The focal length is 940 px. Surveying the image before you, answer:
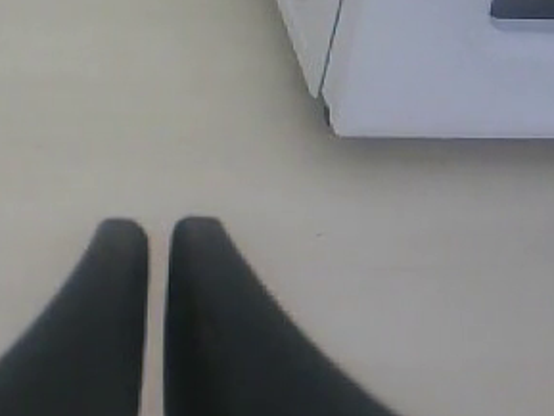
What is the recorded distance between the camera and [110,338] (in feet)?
0.284

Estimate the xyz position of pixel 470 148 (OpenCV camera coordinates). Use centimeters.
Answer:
(8.9, -2.8, 45.2)

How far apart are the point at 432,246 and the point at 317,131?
8.0 centimetres

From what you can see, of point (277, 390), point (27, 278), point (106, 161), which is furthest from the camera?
point (106, 161)

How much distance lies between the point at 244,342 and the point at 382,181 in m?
0.340

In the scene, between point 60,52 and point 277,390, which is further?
point 60,52

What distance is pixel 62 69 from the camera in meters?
0.451

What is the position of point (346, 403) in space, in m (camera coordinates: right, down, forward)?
(0.005, 0.015, 0.079)

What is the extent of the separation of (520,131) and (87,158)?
7.53 inches

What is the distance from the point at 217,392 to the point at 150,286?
0.070 feet

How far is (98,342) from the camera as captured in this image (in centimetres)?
8.5

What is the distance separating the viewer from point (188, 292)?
0.320 feet

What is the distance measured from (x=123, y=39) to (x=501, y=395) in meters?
0.250

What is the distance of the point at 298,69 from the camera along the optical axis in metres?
0.480

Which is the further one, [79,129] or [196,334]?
[79,129]

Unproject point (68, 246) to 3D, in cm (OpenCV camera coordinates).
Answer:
(-8.1, 1.5, 36.7)

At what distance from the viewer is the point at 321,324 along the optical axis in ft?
1.179

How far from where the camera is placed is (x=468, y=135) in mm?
428

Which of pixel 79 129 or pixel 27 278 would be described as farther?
pixel 79 129

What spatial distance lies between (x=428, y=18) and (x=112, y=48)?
17.2cm

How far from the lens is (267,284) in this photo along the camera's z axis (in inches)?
14.52

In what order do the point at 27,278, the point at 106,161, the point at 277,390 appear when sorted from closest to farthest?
the point at 277,390 → the point at 27,278 → the point at 106,161

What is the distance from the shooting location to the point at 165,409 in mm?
116
